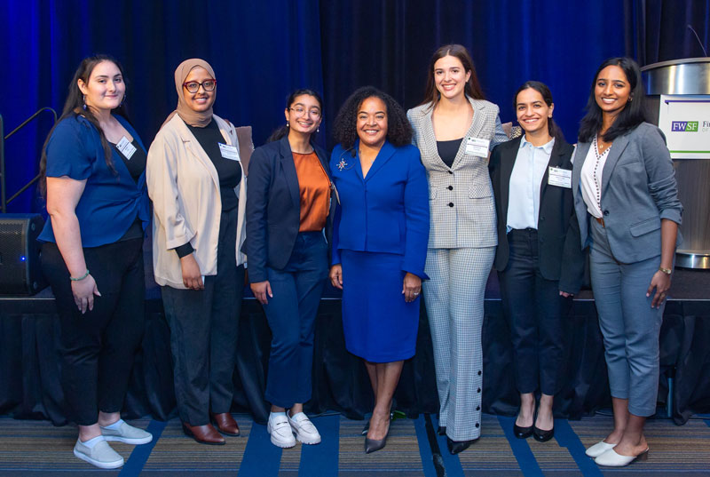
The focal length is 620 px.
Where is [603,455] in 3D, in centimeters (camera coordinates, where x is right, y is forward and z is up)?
(99, 248, -87)

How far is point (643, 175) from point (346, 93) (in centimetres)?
288

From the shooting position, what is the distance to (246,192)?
2582 millimetres

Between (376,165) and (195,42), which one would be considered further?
(195,42)

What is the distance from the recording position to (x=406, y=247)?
7.88 ft

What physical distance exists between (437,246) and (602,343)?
38.8 inches

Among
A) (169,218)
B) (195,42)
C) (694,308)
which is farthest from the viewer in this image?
(195,42)

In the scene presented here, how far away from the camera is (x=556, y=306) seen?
2.51 meters

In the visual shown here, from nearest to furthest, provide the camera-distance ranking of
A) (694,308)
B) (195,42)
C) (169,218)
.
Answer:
(169,218) < (694,308) < (195,42)

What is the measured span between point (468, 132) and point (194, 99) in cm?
107

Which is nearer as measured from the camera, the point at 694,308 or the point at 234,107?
the point at 694,308

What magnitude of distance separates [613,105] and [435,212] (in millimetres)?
777

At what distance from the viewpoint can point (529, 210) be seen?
96.8 inches

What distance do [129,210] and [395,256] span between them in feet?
3.45

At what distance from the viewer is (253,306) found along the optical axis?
9.15 ft

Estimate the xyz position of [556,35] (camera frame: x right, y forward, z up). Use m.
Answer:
(1.56, 4.80, 1.57)

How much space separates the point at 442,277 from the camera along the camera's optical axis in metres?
2.50

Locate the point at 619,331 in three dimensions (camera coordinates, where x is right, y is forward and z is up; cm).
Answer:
(103, 242, -36)

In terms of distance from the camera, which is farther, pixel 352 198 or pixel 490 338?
pixel 490 338

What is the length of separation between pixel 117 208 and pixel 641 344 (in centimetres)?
206

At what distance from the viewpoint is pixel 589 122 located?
2447 millimetres

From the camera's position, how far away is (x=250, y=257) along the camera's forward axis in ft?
8.08

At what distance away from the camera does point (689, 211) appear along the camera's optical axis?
342 cm
